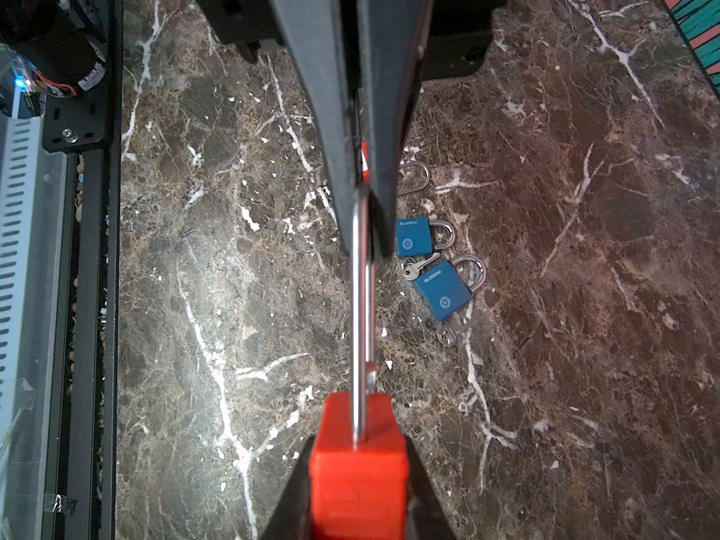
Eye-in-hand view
Operator: Can you tell me the distance from the gripper's fingers to the red plastic-bodied padlock at (358, 467)? (Unit: cm) Round it. Say it as you would aloud.
Robot: Three centimetres
Operator: If I wanted my jaws lined up with the small silver key at (417, 267), how far would I slide sideways? (Unit: cm) Round it. Say it as you would aloud.
Robot: Right: seven centimetres
Operator: Distance from the jaw tips to the small silver key at (417, 267) along the approach axis? (Unit: cm) Round it. Say it as you would aloud.
Robot: Twenty-two centimetres
